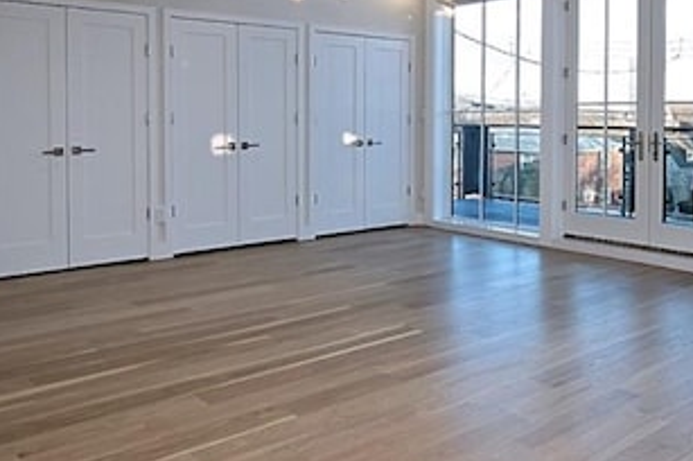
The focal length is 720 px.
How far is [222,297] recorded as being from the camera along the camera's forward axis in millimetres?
5030

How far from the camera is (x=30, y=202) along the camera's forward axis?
5839mm

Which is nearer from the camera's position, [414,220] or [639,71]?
[639,71]

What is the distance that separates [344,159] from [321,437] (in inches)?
188

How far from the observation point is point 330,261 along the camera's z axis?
20.2ft

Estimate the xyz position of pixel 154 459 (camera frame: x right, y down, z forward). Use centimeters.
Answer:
(-65, 78, 274)

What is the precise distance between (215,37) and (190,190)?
1.38m

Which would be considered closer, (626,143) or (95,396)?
(95,396)

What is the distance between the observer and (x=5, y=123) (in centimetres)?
566

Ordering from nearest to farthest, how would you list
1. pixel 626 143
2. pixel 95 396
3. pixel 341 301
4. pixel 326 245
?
1. pixel 95 396
2. pixel 341 301
3. pixel 626 143
4. pixel 326 245

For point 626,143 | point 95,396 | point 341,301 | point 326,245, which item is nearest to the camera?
point 95,396

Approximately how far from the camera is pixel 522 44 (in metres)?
6.63

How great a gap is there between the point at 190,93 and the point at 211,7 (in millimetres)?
788

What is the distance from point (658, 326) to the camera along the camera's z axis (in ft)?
13.1

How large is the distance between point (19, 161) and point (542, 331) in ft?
13.4

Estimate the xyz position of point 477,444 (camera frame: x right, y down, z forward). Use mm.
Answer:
(490, 767, 2688)

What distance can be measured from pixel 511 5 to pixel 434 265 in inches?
110

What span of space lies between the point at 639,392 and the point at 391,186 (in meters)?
4.87

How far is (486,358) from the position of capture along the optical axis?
141 inches

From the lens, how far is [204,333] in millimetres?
4224

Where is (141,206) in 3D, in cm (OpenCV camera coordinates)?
(-168, -23, 632)

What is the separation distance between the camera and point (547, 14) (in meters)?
6.19

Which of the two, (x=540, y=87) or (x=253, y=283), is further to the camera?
(x=540, y=87)
